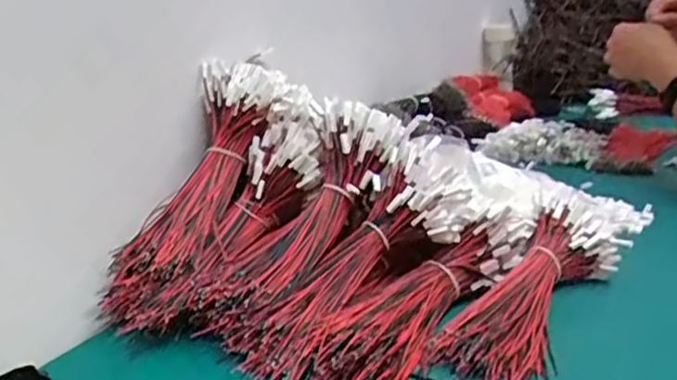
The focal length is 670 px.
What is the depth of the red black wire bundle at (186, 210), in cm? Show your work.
Edge pixels: (255, 62), (112, 323)
Physical size ≈ 31.0 cm
Size in pixels = sqrt((255 - 112)^2 + (323 - 62)^2) = 298 px
Distance from the camera = focal length * physical size / size in pixels = 670 * 31.0 / 298 = 69.7 cm
